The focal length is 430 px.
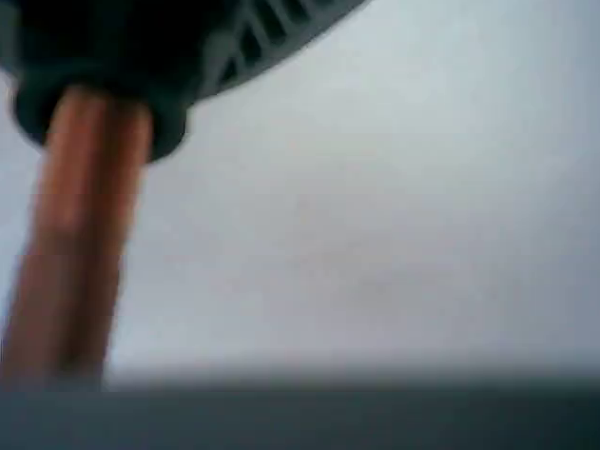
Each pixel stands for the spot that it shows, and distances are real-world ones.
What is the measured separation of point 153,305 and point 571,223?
270mm

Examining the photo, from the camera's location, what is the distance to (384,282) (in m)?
0.262

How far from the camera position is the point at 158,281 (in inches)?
10.74

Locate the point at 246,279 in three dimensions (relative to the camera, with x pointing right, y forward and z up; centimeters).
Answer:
(-3.3, 27.1, -3.4)

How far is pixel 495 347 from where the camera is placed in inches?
9.15

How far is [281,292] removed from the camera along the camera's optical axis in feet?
0.862

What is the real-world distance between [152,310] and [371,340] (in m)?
0.129

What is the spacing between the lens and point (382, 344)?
236mm

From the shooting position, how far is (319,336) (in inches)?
9.51

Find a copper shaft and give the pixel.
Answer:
(76,244)

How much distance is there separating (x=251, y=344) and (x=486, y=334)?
12.8cm

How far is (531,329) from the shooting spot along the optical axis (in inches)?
9.39

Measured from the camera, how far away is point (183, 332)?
0.248 meters

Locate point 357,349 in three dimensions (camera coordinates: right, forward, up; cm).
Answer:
(3.1, 23.5, -6.7)

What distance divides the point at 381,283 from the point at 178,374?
12.6cm
